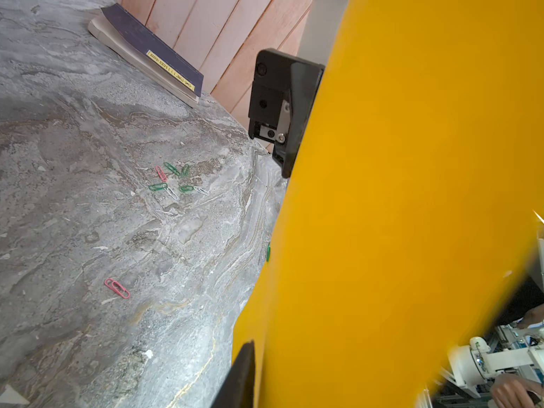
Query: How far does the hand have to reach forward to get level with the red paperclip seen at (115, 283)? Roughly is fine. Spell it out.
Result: Thirteen centimetres.
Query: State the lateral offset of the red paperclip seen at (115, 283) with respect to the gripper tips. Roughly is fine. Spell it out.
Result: Eighteen centimetres left.
